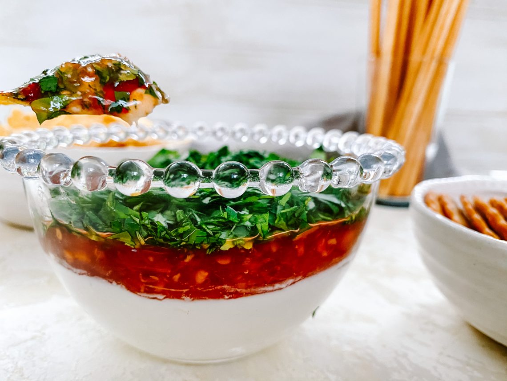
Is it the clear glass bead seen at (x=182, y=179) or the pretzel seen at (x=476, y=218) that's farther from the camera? pretzel
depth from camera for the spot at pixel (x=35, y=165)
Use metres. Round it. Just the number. 0.18
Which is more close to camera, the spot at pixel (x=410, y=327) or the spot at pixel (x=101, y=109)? spot at pixel (x=101, y=109)
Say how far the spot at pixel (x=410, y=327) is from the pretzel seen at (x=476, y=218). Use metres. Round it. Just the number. 0.06
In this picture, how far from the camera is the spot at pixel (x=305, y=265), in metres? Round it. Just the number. 0.20
